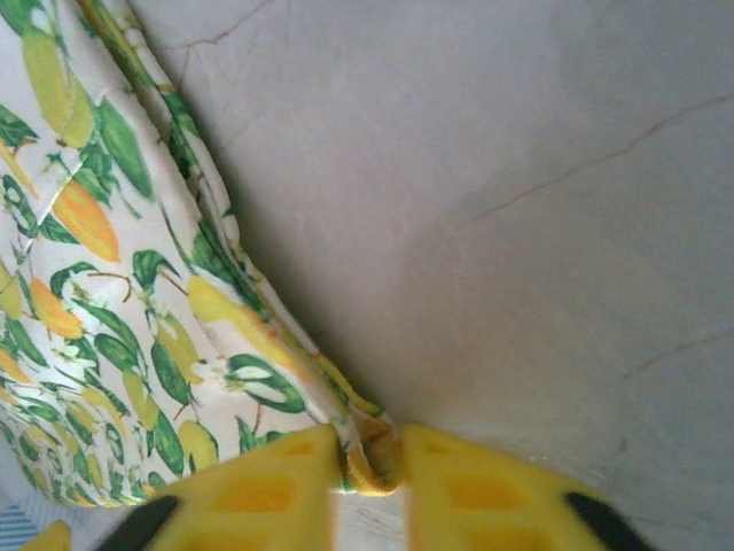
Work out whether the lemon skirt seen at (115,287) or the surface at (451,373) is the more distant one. The lemon skirt seen at (115,287).
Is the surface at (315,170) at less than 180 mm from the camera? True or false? True.
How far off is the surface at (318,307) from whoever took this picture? ~87 mm.
